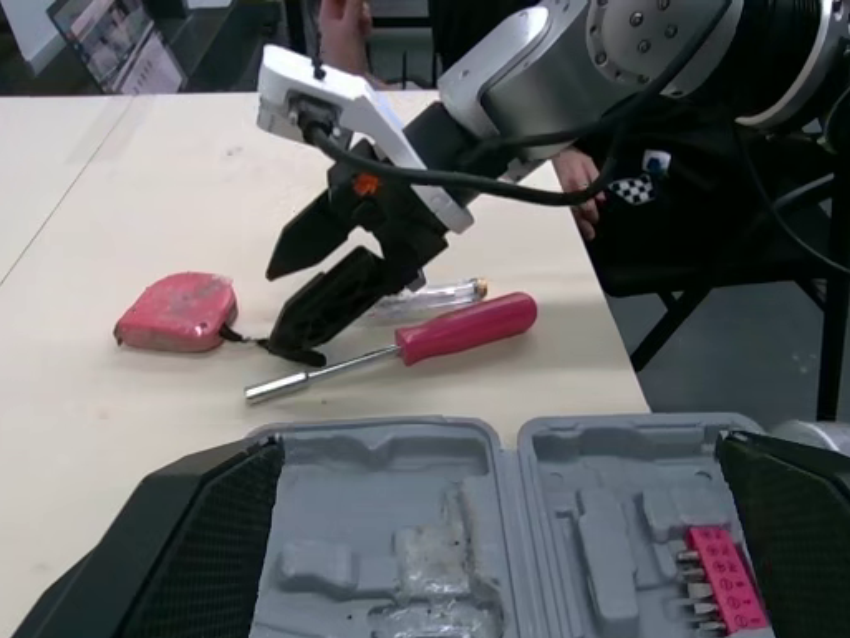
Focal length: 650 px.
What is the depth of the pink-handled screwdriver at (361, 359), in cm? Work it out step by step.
Physical size ≈ 17.1 cm
Edge pixels: (246, 394), (535, 308)
Apparent size = sqrt((535 - 246)^2 + (394 - 308)^2) = 302 px
Distance = focal length * physical size / apparent size = 650 * 17.1 / 302 = 36.8 cm
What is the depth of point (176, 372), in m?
0.370
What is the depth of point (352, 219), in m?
0.328
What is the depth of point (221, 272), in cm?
44.0
